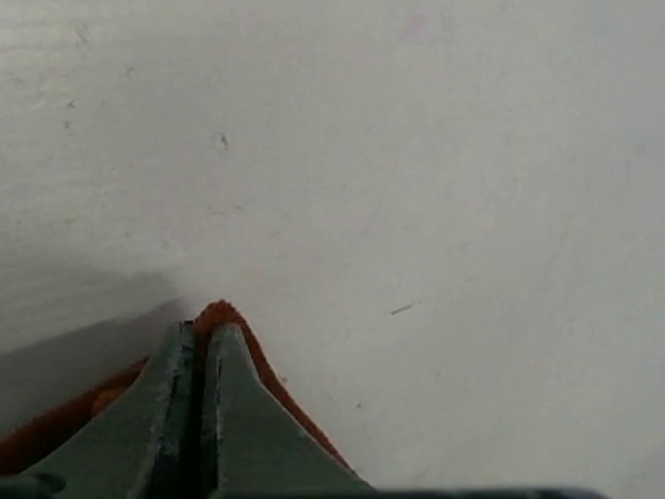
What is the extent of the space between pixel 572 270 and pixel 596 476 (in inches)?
3.78

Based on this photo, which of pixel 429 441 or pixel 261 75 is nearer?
pixel 261 75

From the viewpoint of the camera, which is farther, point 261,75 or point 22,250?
point 261,75

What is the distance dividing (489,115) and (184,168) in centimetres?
11.7

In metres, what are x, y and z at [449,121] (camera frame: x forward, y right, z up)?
(0.224, 0.036, 0.040)

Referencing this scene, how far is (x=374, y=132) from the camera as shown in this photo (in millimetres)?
203

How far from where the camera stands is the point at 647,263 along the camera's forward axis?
328 millimetres

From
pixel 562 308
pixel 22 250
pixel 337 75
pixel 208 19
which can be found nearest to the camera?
pixel 22 250

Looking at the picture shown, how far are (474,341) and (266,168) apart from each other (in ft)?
0.350

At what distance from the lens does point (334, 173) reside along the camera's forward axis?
0.194 meters

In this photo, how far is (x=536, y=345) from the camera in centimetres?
27.4

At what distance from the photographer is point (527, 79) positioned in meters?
0.250

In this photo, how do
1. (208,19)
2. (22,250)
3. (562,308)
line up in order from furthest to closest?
(562,308)
(208,19)
(22,250)

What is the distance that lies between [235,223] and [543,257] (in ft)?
0.456

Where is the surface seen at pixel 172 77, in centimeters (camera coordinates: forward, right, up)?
(15.7, -3.6, 3.9)

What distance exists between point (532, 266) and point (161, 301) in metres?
0.152

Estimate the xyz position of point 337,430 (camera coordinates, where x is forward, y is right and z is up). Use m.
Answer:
(0.207, 0.001, -0.052)

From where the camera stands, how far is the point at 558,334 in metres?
0.283

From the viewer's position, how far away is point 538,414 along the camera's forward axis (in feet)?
0.920

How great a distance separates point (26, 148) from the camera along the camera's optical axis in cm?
13.6

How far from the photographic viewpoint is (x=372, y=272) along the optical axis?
0.209 metres

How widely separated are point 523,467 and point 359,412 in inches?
3.79

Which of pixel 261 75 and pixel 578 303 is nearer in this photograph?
pixel 261 75
